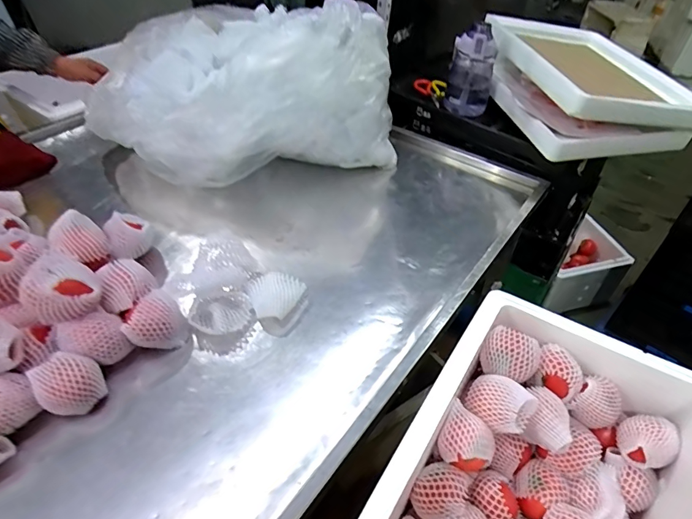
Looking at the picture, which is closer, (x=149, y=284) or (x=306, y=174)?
(x=149, y=284)

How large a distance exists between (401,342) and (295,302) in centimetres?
18.7

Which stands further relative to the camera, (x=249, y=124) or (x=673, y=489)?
(x=249, y=124)

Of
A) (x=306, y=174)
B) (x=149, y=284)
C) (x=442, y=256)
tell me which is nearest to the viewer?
(x=149, y=284)

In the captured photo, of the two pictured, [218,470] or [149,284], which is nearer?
[218,470]

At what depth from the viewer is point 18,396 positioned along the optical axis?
55.5cm

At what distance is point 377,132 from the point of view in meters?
0.95

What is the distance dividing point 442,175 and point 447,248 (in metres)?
0.29

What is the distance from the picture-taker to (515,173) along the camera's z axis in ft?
3.18

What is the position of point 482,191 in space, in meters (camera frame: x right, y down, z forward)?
(0.330, -0.161, 0.990)

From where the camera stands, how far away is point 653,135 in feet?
2.83

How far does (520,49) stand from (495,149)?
227 mm

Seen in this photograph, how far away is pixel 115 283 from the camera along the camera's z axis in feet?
2.12

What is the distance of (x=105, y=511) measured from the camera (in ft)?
1.61

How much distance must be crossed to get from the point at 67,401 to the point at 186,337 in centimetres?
16.1

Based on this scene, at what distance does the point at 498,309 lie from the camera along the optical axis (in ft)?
2.08

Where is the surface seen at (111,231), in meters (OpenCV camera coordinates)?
(-0.394, -0.043, 0.769)

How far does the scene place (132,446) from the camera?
0.55m

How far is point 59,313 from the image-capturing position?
603 mm

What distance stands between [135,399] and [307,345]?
24.6 cm

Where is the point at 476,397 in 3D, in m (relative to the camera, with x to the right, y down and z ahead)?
(0.189, 0.199, 0.574)

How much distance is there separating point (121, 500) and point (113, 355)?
0.685ft

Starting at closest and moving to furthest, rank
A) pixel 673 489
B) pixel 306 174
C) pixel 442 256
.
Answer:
pixel 673 489
pixel 442 256
pixel 306 174
